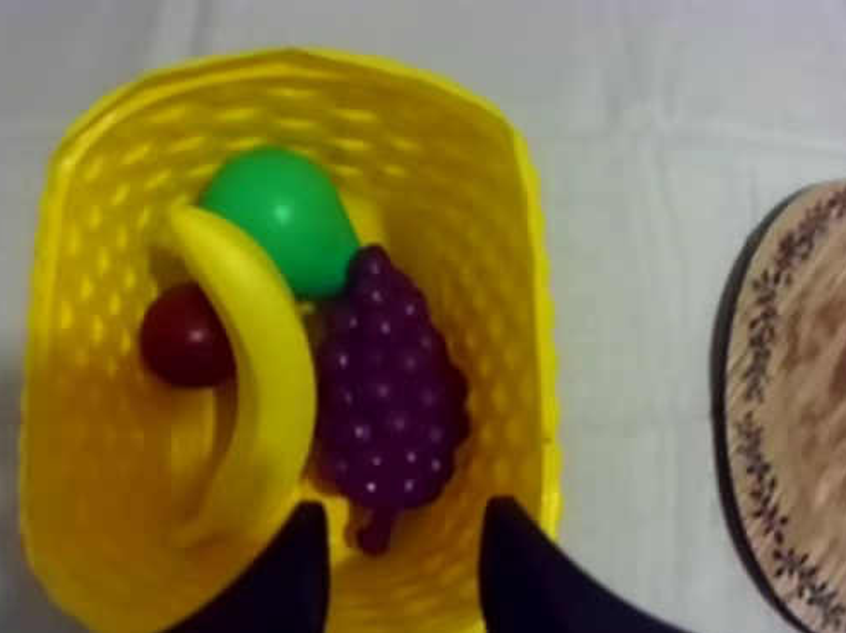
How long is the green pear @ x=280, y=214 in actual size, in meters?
Roughly 0.07 m at its longest.
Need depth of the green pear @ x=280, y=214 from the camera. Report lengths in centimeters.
Approximately 27 cm.
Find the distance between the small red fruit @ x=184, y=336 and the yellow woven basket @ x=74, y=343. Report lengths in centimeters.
Roughly 5 cm.
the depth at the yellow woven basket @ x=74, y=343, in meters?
About 0.24 m.
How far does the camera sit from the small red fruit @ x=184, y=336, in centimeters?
Roughly 27 cm from the viewpoint.
